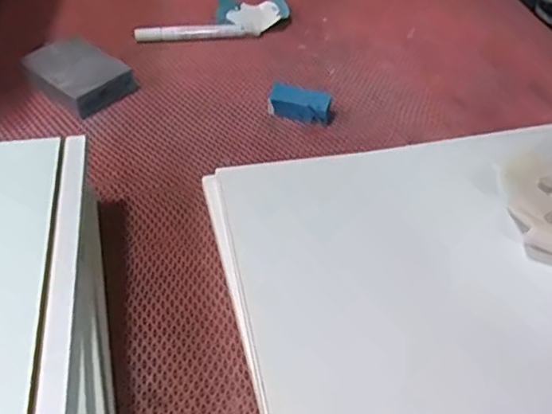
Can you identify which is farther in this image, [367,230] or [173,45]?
[173,45]

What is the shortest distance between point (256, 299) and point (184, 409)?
0.288 feet

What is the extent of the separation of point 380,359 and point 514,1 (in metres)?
0.555

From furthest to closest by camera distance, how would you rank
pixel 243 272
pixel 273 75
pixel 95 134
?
1. pixel 273 75
2. pixel 95 134
3. pixel 243 272

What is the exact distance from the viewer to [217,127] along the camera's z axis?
1.840ft

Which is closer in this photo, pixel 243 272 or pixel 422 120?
pixel 243 272

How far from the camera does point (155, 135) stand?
1.791 feet

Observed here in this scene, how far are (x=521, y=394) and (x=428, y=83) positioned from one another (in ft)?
1.165

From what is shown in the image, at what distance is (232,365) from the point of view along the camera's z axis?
385 mm

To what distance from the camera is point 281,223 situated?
1.444ft

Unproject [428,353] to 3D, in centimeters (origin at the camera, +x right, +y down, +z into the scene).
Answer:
(10.6, 10.3, 39.1)

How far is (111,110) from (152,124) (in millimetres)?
44

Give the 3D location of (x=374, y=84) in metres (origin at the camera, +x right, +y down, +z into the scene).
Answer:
(0.107, -0.133, 0.608)

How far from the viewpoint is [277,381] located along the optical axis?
365 millimetres

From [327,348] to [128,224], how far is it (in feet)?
0.632

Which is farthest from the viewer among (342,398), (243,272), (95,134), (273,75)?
(273,75)

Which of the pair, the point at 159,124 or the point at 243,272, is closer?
the point at 243,272

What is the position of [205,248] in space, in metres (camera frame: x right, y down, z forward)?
(-0.057, 0.034, 0.453)

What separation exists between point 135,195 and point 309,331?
0.196 meters

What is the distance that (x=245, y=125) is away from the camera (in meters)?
0.563

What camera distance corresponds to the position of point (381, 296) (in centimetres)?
41.3

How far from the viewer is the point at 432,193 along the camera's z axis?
455 mm

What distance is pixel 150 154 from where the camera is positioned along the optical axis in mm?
526
